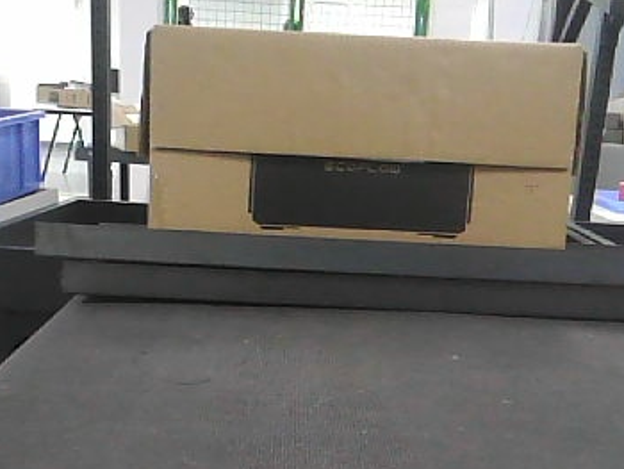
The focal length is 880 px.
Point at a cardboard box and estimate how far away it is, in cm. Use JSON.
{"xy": [325, 134], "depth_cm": 92.8}
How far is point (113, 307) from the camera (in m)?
0.937
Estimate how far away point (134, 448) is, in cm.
58.4
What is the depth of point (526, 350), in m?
0.837
